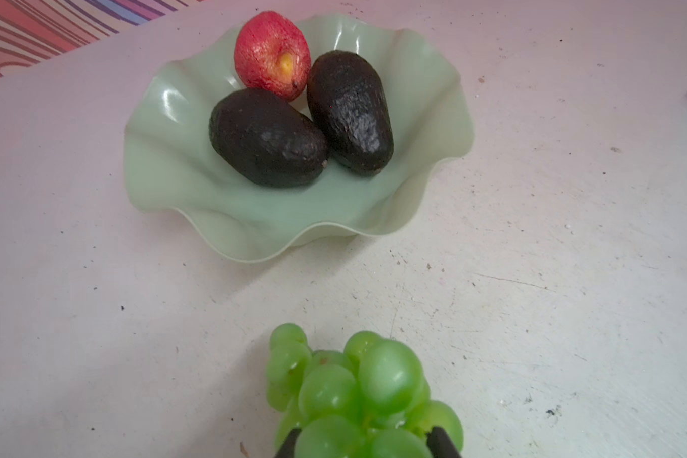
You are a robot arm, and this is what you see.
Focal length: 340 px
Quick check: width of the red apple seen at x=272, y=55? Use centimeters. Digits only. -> 5.3
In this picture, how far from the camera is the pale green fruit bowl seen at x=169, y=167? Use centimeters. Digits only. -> 21.9
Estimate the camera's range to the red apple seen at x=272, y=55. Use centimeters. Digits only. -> 24.2
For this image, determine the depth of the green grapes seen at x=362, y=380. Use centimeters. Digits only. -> 9.4
